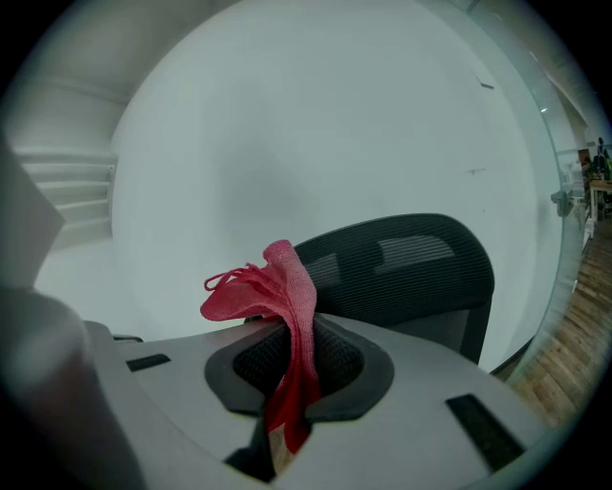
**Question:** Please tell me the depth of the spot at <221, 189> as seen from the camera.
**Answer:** 34.2 centimeters

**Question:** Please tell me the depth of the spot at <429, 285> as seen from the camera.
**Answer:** 15.7 centimeters

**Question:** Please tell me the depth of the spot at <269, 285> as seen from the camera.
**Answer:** 10.4 centimeters

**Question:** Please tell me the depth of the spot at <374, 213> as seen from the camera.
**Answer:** 27.8 centimeters

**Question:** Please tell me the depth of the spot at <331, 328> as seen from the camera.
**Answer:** 7.9 centimeters

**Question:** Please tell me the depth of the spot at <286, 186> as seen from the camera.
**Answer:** 30.6 centimeters

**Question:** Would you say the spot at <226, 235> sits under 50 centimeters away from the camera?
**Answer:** yep

